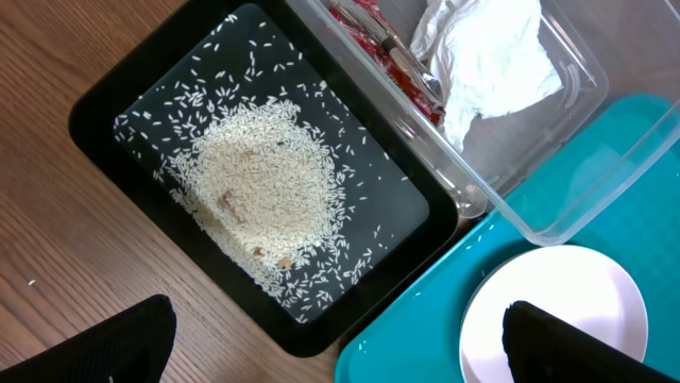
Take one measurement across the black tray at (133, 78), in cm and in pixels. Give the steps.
Real span ≈ 28.1 cm
Opposite edges: (148, 38), (382, 298)
Span in the image = √((382 − 148)² + (298 − 38)²) = 350 px
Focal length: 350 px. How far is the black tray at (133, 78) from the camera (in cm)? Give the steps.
Depth = focal length × real span / span in the image = 350 × 28.1 / 350 = 28.1 cm
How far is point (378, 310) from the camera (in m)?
0.33
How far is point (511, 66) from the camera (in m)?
0.30
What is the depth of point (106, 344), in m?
0.07
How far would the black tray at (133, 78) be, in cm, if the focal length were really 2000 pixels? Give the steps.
Depth = focal length × real span / span in the image = 2000 × 28.1 / 350 = 160.6 cm
